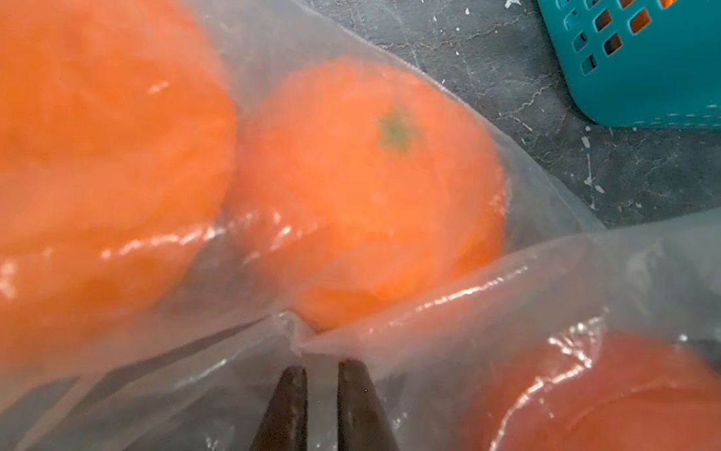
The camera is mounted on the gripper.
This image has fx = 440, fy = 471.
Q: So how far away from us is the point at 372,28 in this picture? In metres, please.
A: 0.170 m
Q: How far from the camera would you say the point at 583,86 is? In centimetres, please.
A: 19.0 cm
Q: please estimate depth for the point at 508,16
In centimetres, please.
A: 20.3 cm
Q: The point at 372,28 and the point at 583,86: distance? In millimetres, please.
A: 93 mm
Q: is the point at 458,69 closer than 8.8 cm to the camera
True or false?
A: false
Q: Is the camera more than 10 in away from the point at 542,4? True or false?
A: false
